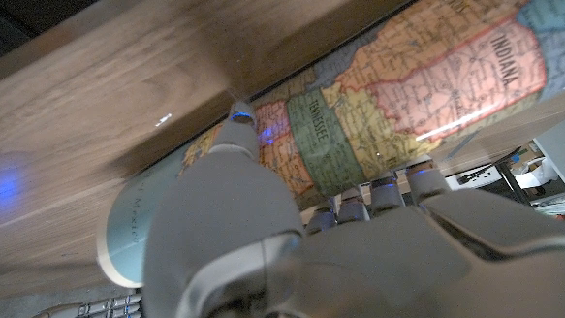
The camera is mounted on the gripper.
Prompt: Quick check: how far is the surface at <120, 129> from the surface at <173, 143>, in mm?
Response: 40 mm

Prompt: From the camera's point of view, is the surface at <173, 143> more than 100 mm away?
Response: Yes

Prompt: Depth to the surface at <107, 43>, please. Use mm.
Response: 118 mm

